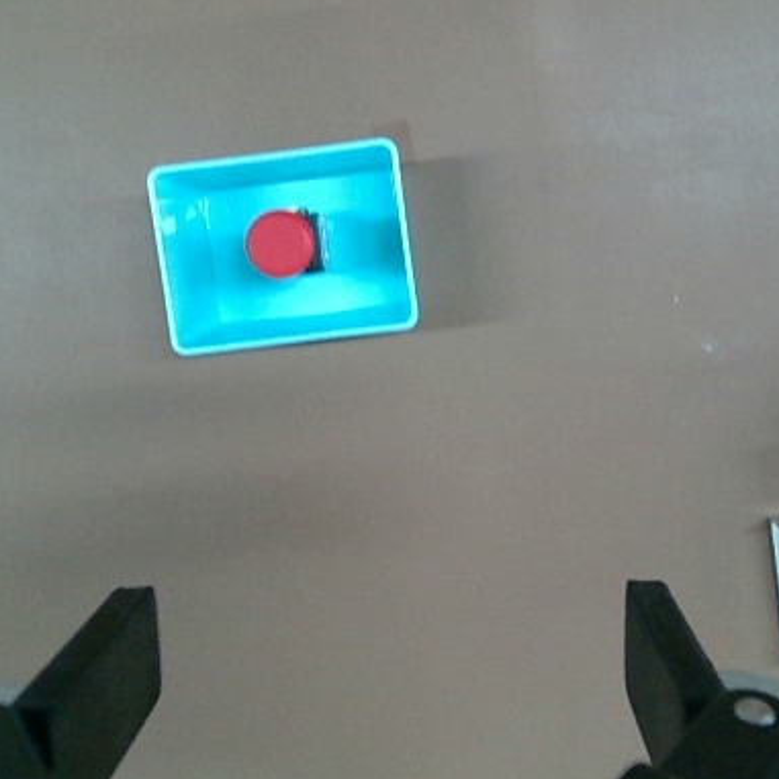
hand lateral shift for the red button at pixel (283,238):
left by 0.081 metres
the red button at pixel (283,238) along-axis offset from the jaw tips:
0.286 metres
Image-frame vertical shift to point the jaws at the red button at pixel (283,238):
up
